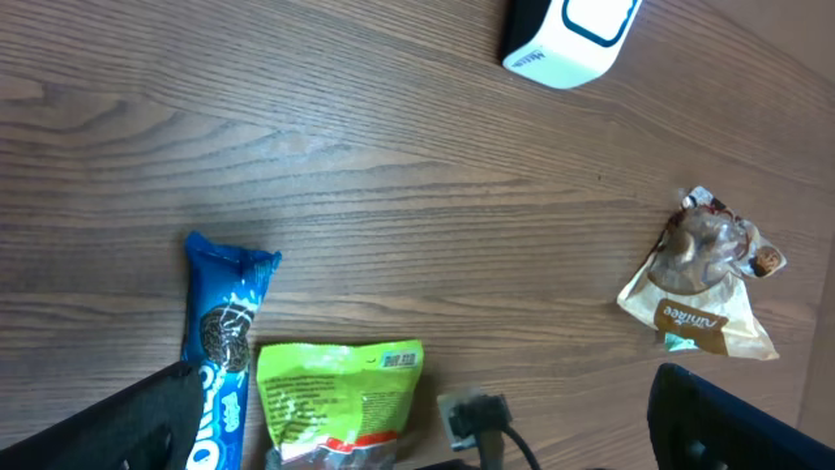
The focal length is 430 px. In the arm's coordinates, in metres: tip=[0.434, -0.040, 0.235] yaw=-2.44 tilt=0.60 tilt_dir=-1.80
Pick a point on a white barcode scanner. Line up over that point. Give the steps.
White barcode scanner: at (566, 33)
Spot straight below the gripper: (260, 252)
Offset right in the image ≈ 0.232 m
Offset up in the image ≈ 0.171 m
Image right, in the arm's axes = (cos(yaw), sin(yaw)) = (cos(-2.44), sin(-2.44)) = (-0.764, -0.645)
Image up, in the arm's axes = (-sin(yaw), cos(yaw)) = (0.645, -0.764)
Move = offset right · image right + offset up · image up = 0.232 · (-0.764, -0.645) + 0.171 · (0.645, -0.764) = (-0.067, -0.280) m
Goal = tip + move = (0.434, -0.040) + (-0.067, -0.280) = (0.367, -0.320) m
Distance to move = √((-0.067)² + (-0.280)²) = 0.288 m
Lined up before the move (within 0.02 m)? 0.288 ≥ 0.02, so no
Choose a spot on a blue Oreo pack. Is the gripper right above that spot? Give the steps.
Blue Oreo pack: at (232, 269)
Spot straight below the gripper: (260, 252)
Offset right in the image ≈ -0.018 m
Offset up in the image ≈ -0.009 m
Image right, in the arm's axes = (cos(yaw), sin(yaw)) = (cos(-2.44), sin(-2.44)) = (-0.764, -0.645)
Image up, in the arm's axes = (-sin(yaw), cos(yaw)) = (0.645, -0.764)
Move = offset right · image right + offset up · image up = -0.018 · (-0.764, -0.645) + (-0.009) · (0.645, -0.764) = (0.008, 0.018) m
Goal = tip + move = (0.434, -0.040) + (0.008, 0.018) = (0.442, -0.022) m
Distance to move = √(0.008² + 0.018²) = 0.01970 m
Lined up (within 0.02 m)? 0.01970 < 0.02, so yes
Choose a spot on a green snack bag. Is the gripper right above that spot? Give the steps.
Green snack bag: at (334, 389)
Spot straight below the gripper: (260, 252)
Offset right in the image ≈ 0.051 m
Offset up in the image ≈ -0.110 m
Image right, in the arm's axes = (cos(yaw), sin(yaw)) = (cos(-2.44), sin(-2.44)) = (-0.764, -0.645)
Image up, in the arm's axes = (-sin(yaw), cos(yaw)) = (0.645, -0.764)
Move = offset right · image right + offset up · image up = 0.051 · (-0.764, -0.645) + (-0.110) · (0.645, -0.764) = (-0.110, 0.051) m
Goal = tip + move = (0.434, -0.040) + (-0.110, 0.051) = (0.324, 0.011) m
Distance to move = √((-0.110)² + 0.051²) = 0.121 m
Lined up (within 0.02 m)? 0.121 ≥ 0.02, so no
